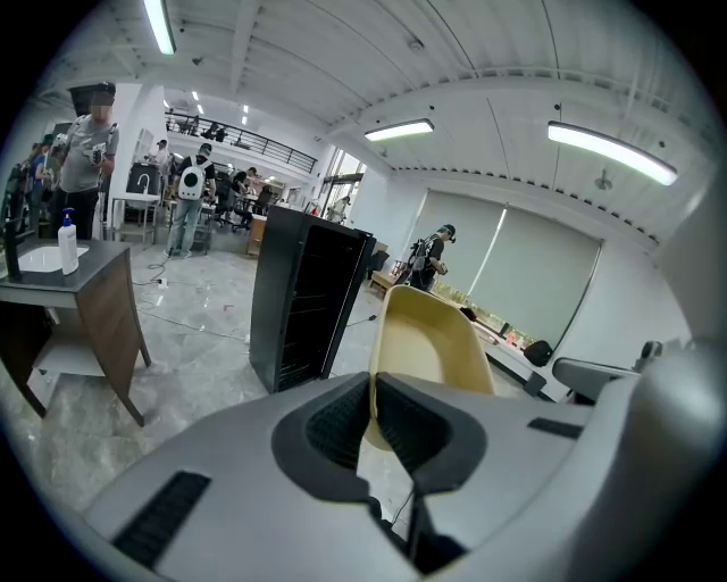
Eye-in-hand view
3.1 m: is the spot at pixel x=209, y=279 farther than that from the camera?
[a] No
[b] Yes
[a]
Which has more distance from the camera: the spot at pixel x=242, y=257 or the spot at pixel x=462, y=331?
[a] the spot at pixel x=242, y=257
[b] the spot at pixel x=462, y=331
[a]
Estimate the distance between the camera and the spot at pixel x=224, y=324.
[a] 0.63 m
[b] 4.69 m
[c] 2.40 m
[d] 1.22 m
[d]
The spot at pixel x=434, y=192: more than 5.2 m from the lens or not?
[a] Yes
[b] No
[b]
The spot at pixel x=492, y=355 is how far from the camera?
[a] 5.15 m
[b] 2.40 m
[b]
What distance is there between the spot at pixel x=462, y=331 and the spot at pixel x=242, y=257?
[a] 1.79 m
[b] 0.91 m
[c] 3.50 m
[c]
